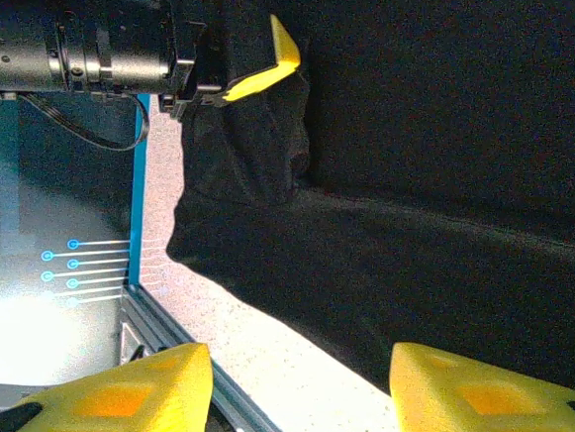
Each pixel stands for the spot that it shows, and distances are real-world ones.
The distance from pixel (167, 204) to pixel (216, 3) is 14.3 inches.
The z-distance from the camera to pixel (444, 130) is 8.9 inches.
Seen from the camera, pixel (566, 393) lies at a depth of 2.5 inches.
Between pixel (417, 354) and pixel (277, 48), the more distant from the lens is pixel (277, 48).
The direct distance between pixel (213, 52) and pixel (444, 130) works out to 6.0 inches.
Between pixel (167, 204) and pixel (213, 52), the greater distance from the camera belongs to pixel (167, 204).
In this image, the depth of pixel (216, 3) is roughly 9.7 inches.
